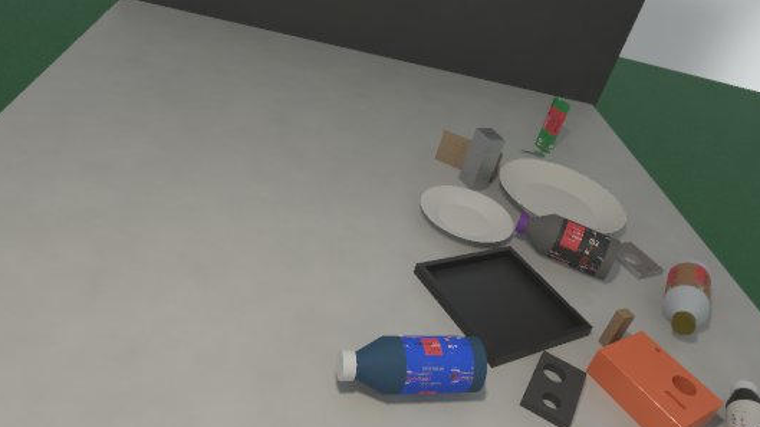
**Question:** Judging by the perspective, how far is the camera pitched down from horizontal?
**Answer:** 32°

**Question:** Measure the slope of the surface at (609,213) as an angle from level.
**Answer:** 37°

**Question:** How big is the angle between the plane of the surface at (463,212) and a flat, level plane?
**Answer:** 2°

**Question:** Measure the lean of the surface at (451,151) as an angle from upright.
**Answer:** 0°

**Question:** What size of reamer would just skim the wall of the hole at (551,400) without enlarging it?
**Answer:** 0.022m

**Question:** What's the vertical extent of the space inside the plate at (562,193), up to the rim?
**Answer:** 0.027m

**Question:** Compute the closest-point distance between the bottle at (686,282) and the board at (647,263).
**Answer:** 0.017m

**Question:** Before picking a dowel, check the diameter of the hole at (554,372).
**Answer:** 0.028m

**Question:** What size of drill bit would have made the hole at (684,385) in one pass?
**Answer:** 0.029m

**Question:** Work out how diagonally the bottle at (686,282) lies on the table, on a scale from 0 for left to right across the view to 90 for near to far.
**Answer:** 61°

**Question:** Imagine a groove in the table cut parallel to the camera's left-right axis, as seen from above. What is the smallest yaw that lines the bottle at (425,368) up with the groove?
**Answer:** 12°

